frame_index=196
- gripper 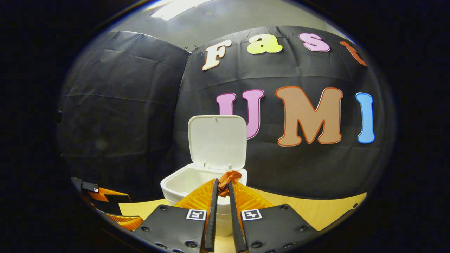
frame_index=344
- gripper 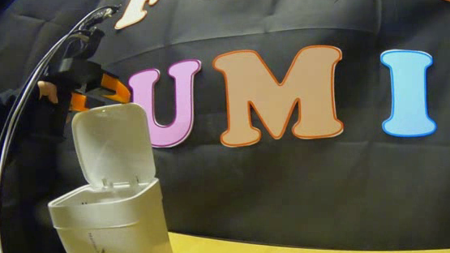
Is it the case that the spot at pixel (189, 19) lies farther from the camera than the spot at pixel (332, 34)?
yes

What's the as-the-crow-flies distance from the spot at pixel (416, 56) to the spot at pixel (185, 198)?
836 mm

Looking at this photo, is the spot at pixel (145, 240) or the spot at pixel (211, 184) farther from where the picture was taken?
the spot at pixel (211, 184)

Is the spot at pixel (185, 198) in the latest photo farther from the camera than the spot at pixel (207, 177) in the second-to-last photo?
yes

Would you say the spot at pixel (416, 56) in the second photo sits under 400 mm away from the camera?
no

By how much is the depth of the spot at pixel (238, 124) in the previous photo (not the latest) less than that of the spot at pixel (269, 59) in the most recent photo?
430 mm

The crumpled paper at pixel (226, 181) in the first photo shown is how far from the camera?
137 mm

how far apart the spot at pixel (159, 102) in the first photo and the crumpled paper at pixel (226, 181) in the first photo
1022 mm

